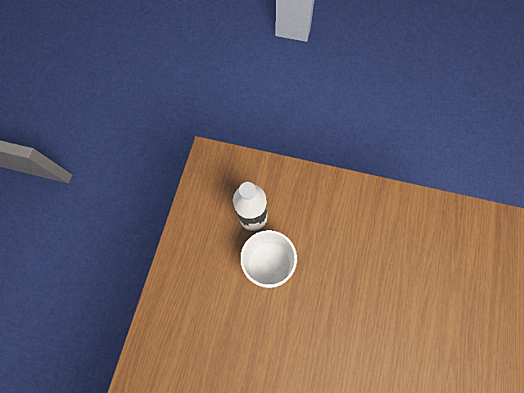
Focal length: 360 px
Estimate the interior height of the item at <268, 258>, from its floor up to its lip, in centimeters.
8.6 centimeters
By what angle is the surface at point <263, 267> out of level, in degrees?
0°
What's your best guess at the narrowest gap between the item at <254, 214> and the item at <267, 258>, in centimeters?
2.4 centimeters
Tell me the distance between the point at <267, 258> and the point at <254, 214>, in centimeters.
15.0 centimeters
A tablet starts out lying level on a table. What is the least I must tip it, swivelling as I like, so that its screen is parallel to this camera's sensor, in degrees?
18°
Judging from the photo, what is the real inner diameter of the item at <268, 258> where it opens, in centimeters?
10.2 centimeters
